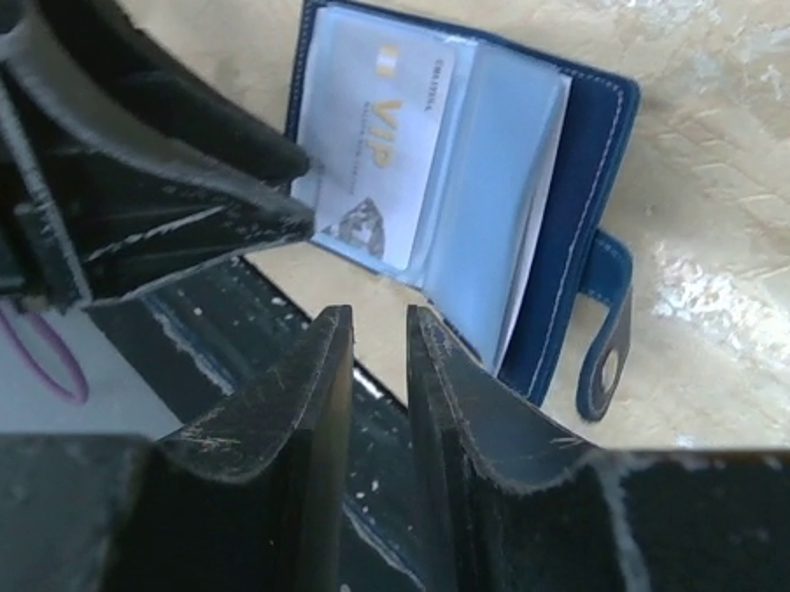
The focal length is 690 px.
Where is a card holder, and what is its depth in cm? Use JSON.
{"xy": [498, 237], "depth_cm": 21.9}
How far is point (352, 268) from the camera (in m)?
0.296
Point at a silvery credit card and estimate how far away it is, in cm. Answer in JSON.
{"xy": [377, 77], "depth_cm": 25.4}
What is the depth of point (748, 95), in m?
0.199
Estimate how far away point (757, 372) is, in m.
0.213
